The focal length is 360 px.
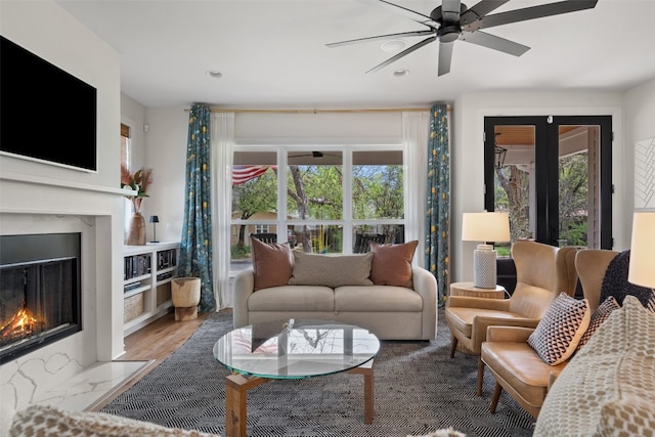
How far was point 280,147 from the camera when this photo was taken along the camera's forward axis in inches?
185

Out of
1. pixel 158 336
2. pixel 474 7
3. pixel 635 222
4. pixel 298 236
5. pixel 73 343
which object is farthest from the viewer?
pixel 298 236

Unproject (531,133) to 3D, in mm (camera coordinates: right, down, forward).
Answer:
(2437, -1014, 4250)

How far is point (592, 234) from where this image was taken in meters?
4.22

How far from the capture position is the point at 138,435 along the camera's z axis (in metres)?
0.46

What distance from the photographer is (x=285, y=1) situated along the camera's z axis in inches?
93.3

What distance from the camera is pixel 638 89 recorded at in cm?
393

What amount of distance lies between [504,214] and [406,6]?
1949mm

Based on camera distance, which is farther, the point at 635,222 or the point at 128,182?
the point at 128,182

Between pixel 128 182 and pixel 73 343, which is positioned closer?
pixel 73 343

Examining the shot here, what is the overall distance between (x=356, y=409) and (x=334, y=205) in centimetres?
299

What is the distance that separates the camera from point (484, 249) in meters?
3.27

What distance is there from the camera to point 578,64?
338cm

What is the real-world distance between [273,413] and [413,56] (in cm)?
301

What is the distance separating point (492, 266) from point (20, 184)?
11.4ft

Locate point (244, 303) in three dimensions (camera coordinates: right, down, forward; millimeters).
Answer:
(-761, 775, 3250)

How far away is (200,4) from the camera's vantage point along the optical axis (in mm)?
2400

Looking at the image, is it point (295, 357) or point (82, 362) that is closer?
point (295, 357)

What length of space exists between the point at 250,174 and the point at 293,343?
3.00m

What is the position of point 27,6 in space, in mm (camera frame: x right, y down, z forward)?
(-1781, -1256, 2111)

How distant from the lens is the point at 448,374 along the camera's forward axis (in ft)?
8.38

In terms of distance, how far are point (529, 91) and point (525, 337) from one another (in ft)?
10.6

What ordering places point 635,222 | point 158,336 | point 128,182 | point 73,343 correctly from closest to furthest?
point 635,222
point 73,343
point 158,336
point 128,182
